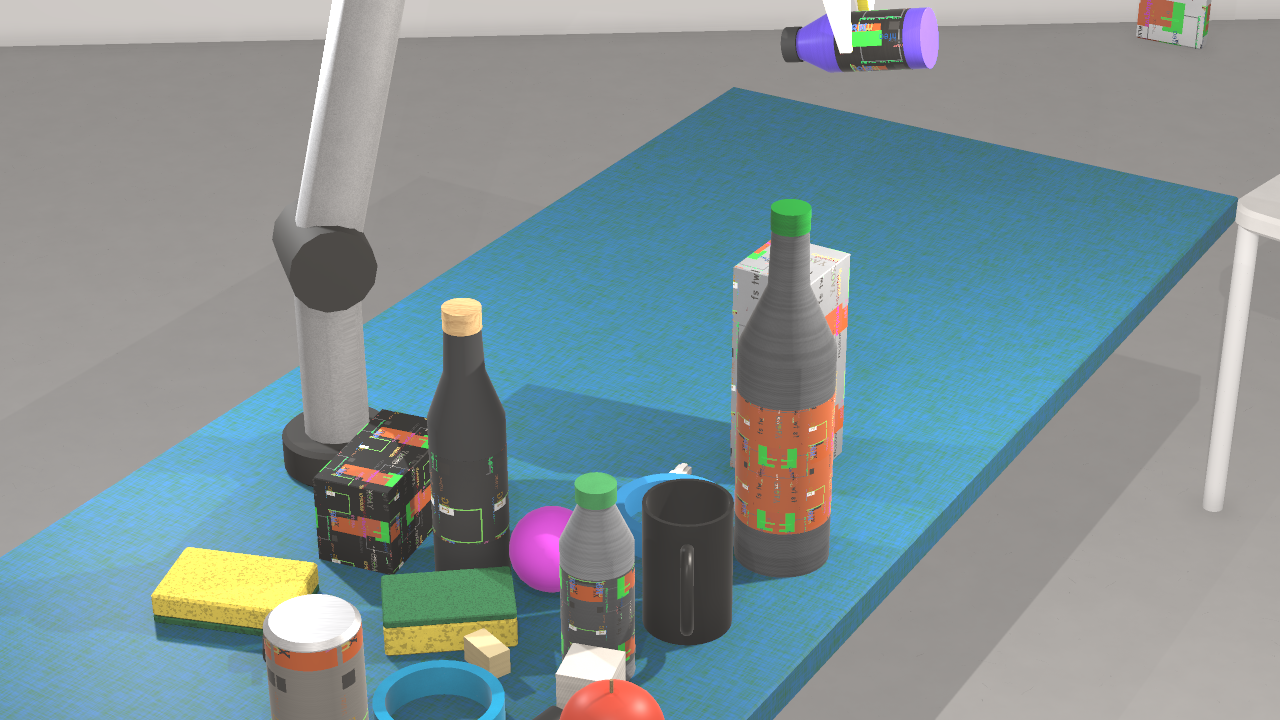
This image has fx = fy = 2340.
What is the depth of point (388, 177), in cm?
428.1
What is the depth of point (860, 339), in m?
2.185
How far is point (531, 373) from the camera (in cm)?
212.9
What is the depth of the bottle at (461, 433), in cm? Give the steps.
Physical span ≈ 5.8 cm
Endpoints: (428, 435), (505, 432)
Span in pixels = sqrt((505 - 428)^2 + (435 - 432)^2) = 77 px
Distance from the camera = focal length * physical span / span in pixels = 2340 * 5.8 / 77 = 176.3 cm
